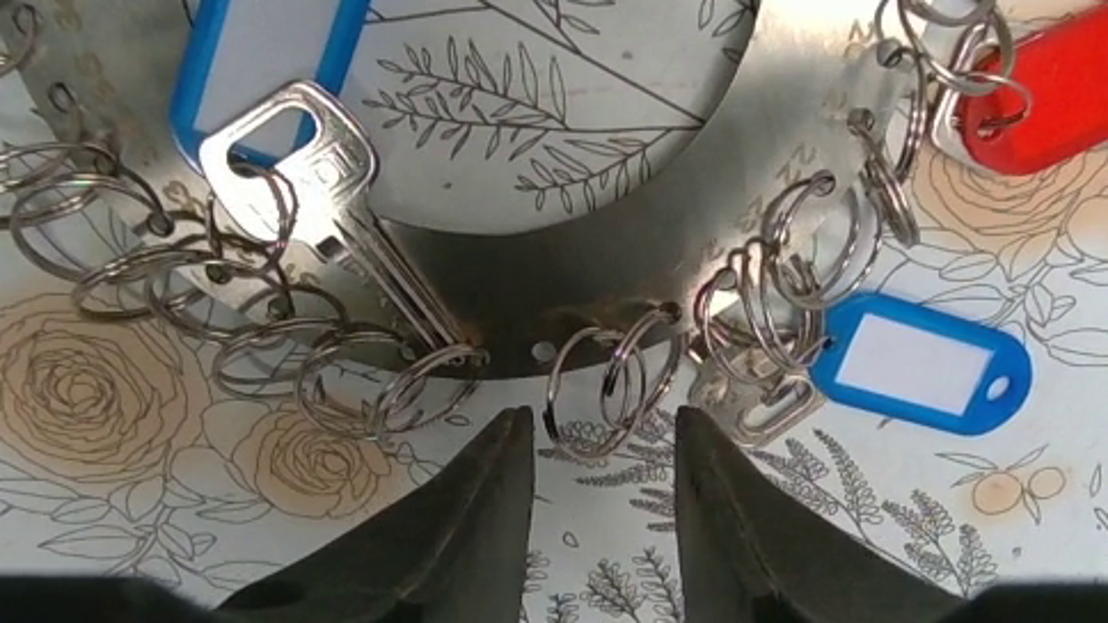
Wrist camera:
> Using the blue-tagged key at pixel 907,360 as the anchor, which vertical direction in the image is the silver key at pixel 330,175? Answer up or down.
Up
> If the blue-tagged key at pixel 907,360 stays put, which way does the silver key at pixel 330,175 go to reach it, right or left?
Right
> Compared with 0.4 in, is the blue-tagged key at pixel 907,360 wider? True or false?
True
